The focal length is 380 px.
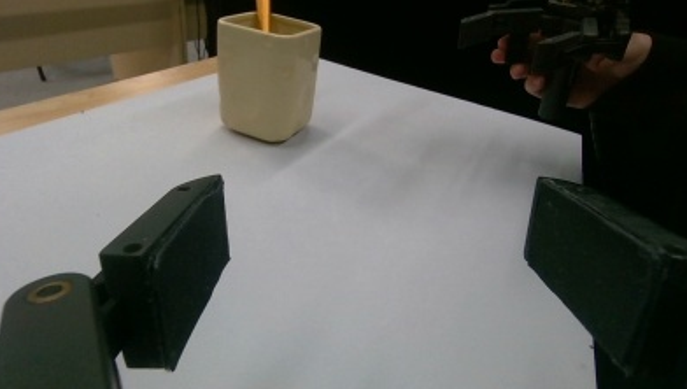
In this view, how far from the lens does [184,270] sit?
0.248ft

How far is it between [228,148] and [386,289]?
21.8cm

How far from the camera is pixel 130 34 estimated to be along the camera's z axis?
1.536 m

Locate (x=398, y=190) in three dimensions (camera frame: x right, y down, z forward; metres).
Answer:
(0.052, -0.004, 0.365)

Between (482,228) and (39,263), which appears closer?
(39,263)

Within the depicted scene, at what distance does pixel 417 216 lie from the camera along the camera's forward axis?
1.100 feet

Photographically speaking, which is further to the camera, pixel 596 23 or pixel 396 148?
pixel 396 148

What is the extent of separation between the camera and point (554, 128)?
21.70 inches

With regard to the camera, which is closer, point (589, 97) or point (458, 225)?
point (458, 225)

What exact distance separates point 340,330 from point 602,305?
0.569 feet

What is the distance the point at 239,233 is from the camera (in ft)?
0.934

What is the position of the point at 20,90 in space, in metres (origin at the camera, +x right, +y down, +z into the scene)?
(-1.523, -0.491, 1.752)

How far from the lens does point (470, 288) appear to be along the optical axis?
0.902 ft

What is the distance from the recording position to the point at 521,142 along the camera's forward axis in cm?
49.2

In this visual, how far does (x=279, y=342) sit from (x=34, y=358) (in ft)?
0.598

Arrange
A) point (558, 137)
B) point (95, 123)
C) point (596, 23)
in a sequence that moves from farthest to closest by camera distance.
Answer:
point (558, 137), point (95, 123), point (596, 23)

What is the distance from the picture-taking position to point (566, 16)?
1.100 ft

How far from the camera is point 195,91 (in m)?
0.478

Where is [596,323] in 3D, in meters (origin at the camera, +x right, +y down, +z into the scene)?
(0.052, 0.026, 0.078)

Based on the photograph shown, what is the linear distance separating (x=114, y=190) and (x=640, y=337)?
33.7 centimetres

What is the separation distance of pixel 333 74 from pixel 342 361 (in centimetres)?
47.9

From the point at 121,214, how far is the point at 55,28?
58.49 inches

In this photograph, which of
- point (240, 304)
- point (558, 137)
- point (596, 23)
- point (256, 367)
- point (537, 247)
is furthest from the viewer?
point (558, 137)
